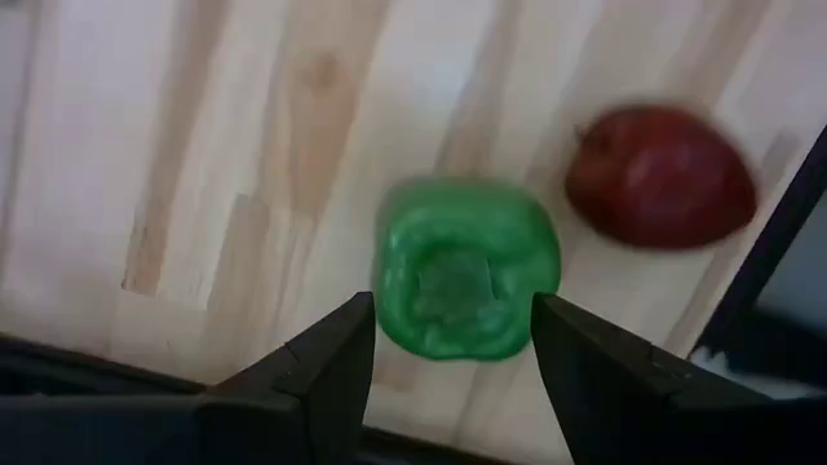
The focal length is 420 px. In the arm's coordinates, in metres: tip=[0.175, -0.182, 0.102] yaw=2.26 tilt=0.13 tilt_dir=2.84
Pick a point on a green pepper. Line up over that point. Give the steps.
Green pepper: at (467, 269)
Where the gripper would land: (434, 260)
Error right in the image: about 0.012 m
Error up in the image: about -0.003 m
Image right, in the arm's axes = (cos(yaw), sin(yaw)) = (cos(2.26), sin(2.26)) = (-0.636, 0.772)
Image up, in the arm's axes = (-sin(yaw), cos(yaw)) = (-0.772, -0.636)
Move = error right * image right + error up * image up = 0.012 * (-0.636, 0.772) + (-0.003) * (-0.772, -0.636) = (-0.005, 0.011) m
Goal = tip + move = (0.175, -0.182) + (-0.005, 0.011) = (0.170, -0.171) m
Length of the move = sqrt((-0.005)^2 + 0.011^2) = 0.012 m
Lined up to begin with (within 0.02 m)? 0.012 < 0.02, so yes
